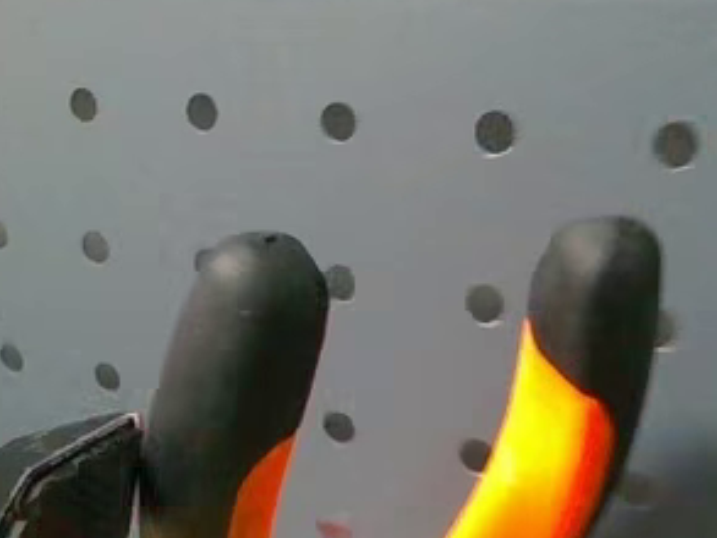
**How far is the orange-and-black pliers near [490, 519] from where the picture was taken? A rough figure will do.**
11 centimeters

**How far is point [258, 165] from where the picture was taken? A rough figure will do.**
15 centimeters

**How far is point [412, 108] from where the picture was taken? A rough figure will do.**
14 centimeters

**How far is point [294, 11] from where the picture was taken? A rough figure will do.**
14 centimeters

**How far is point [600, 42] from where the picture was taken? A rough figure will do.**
12 centimeters

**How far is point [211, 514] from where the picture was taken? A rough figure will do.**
10 centimeters

